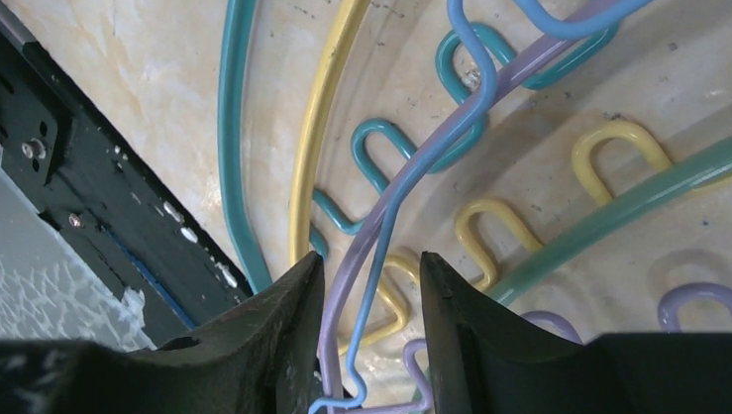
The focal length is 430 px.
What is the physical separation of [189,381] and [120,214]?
265 mm

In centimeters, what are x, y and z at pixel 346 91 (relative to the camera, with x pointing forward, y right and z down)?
(16.4, -0.7, -4.4)

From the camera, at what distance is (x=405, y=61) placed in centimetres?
14.7

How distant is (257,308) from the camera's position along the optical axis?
0.311ft

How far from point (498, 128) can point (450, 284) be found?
0.199 feet

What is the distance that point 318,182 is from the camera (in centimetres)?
18.8

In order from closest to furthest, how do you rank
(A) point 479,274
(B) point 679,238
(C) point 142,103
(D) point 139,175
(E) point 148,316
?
(B) point 679,238 < (A) point 479,274 < (C) point 142,103 < (D) point 139,175 < (E) point 148,316

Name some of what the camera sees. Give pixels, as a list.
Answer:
- purple hanger (373, 225)

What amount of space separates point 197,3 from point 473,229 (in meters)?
0.148

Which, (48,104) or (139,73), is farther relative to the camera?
(48,104)

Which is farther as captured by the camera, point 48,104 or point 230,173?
point 48,104

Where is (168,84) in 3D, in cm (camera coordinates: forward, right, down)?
(21.0, -9.5, -5.9)

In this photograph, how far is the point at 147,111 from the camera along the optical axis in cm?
22.6

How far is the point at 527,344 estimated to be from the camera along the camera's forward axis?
0.070m

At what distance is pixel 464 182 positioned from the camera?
0.506 ft

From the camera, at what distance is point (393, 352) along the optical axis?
204 millimetres

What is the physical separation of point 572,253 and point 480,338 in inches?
2.98

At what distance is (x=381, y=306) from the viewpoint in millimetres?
197
